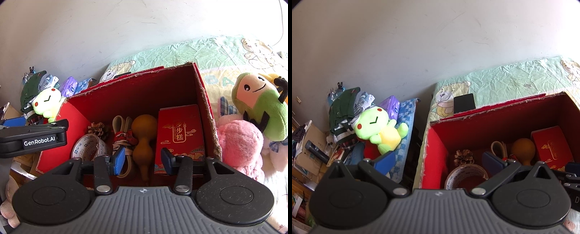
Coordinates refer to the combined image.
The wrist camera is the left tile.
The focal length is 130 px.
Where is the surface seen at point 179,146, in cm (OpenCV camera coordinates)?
(5.7, 4.9, 20.8)

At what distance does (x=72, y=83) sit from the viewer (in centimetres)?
62.2

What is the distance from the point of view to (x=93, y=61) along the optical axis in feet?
2.154

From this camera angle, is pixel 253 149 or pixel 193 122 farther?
pixel 193 122

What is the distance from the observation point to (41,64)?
2.177 feet

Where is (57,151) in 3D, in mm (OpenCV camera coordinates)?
(-186, 74, 239)

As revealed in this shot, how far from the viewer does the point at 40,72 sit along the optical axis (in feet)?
1.855

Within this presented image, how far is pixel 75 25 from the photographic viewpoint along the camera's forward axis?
47.6 cm

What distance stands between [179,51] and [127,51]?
0.261 meters

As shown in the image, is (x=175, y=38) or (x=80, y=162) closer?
(x=80, y=162)

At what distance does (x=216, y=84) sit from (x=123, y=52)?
47.5cm

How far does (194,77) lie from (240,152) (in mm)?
140

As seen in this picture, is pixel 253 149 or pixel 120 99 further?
pixel 120 99

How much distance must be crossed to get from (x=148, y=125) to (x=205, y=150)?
113 millimetres

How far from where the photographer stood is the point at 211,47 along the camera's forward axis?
1.396 feet

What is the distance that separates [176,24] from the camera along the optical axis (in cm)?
46.0

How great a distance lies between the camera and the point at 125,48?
58.1 cm
